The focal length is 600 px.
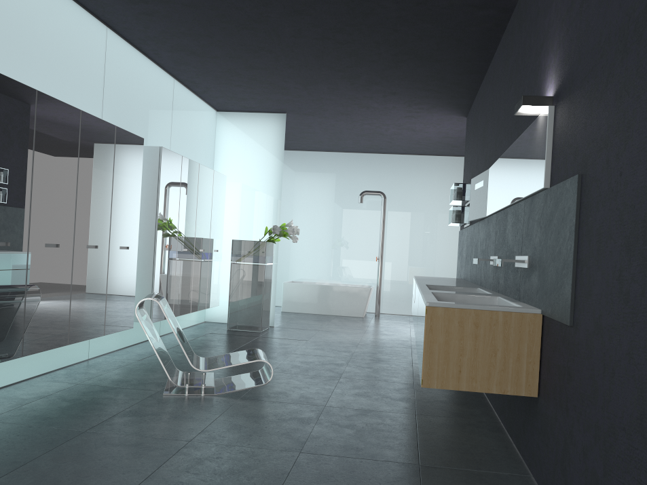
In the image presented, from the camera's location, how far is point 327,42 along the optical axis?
22.9ft

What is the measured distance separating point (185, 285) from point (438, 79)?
4.53m

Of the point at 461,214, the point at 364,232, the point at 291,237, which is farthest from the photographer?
the point at 364,232

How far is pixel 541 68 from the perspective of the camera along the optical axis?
172 inches

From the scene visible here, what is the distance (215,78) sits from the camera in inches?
344

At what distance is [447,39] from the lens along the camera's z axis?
664 centimetres

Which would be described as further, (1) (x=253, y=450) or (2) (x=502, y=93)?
(2) (x=502, y=93)

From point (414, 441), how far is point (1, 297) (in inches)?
132

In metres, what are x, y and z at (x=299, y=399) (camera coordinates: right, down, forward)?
(-0.22, 1.45, 5.51)

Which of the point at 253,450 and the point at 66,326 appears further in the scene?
the point at 66,326

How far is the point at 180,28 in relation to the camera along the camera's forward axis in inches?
269

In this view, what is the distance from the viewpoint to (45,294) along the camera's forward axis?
207 inches

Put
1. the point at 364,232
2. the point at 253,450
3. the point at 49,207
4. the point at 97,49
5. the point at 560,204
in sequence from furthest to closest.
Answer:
the point at 364,232, the point at 97,49, the point at 49,207, the point at 253,450, the point at 560,204

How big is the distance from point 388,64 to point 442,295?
12.2ft

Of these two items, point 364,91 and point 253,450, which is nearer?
point 253,450

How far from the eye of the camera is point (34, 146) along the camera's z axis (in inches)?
198

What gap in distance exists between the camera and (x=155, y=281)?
7.58 metres

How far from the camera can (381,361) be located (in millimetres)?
7726

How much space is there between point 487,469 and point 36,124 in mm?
4391

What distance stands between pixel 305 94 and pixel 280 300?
6363 mm

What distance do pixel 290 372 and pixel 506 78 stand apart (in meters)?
3.86

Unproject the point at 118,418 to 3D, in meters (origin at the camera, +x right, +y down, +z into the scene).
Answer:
(-1.58, 1.35, 4.62)

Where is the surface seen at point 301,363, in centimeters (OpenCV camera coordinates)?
(-26, 148, 728)
